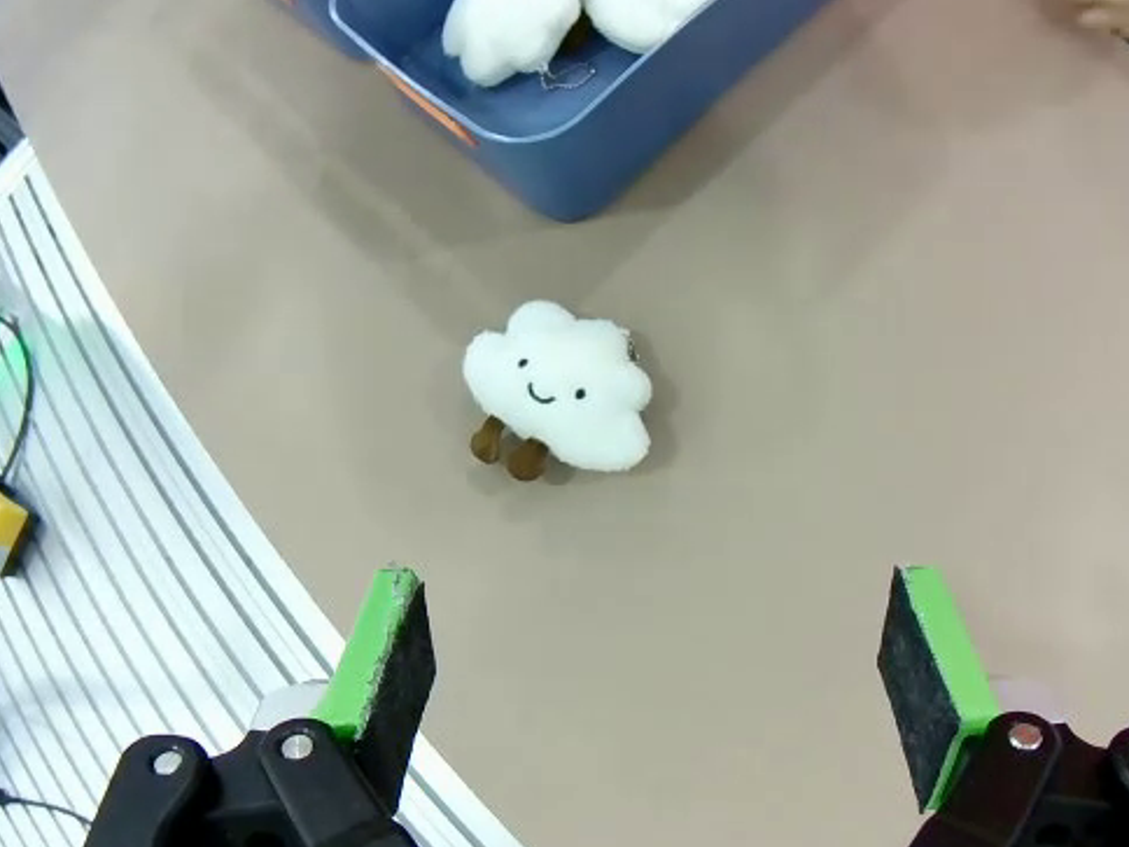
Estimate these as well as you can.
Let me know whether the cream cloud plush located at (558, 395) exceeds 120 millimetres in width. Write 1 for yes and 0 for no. 0
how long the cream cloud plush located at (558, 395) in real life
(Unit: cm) 9.6
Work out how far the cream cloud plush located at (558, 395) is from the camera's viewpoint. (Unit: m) 0.401
